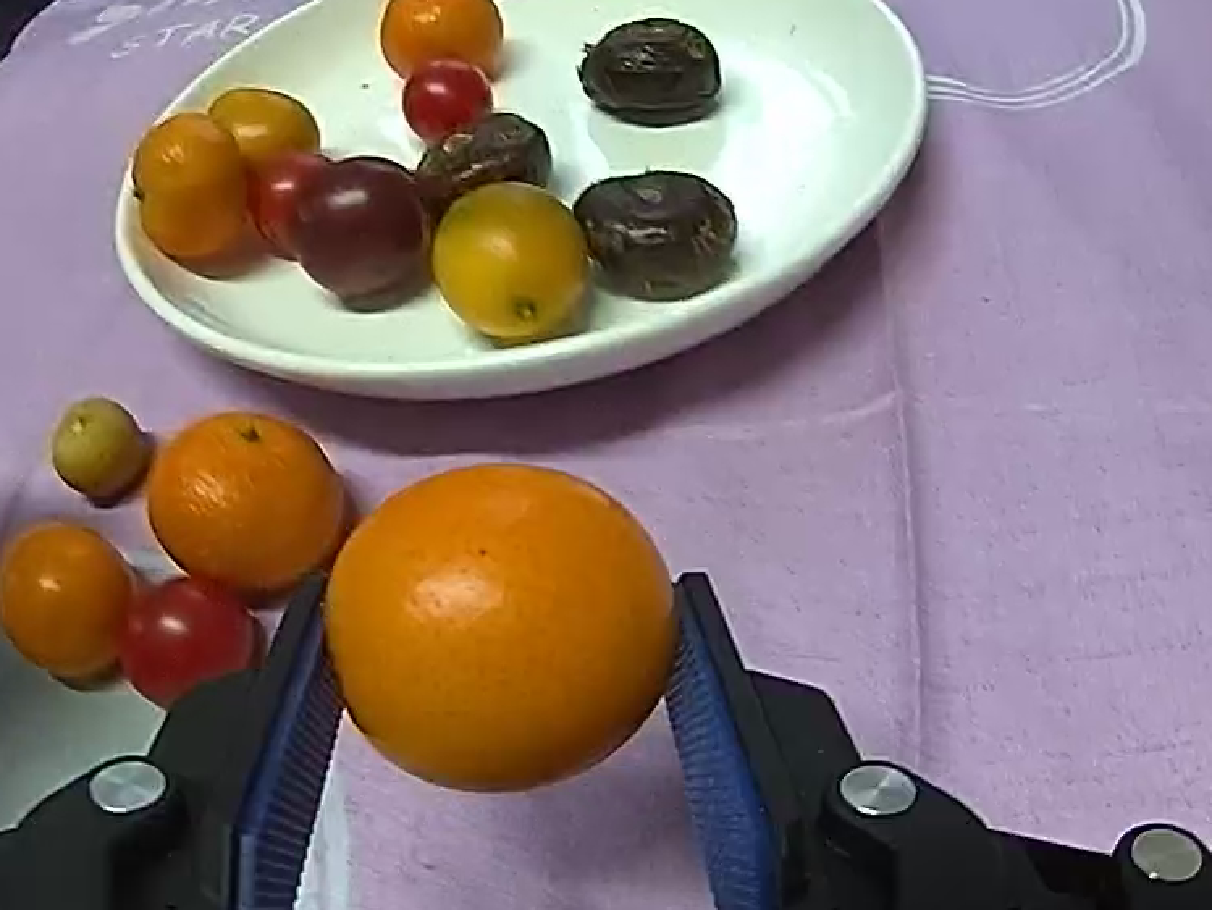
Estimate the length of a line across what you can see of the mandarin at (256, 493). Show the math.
True size ≈ 4.2 cm
Opposite edges: (171, 560), (317, 447)
Size in pixels = √((317 − 171)² + (560 − 447)²) = 185 px
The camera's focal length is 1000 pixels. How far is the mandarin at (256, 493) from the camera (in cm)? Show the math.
Distance = focal length × true size / size in pixels = 1000 × 4.2 / 185 = 22.7 cm
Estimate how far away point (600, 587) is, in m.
0.10
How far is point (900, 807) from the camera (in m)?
0.07
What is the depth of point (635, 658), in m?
0.10
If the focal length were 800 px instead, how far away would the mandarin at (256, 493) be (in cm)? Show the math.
Distance = focal length × true size / size in pixels = 800 × 4.2 / 185 = 18.2 cm
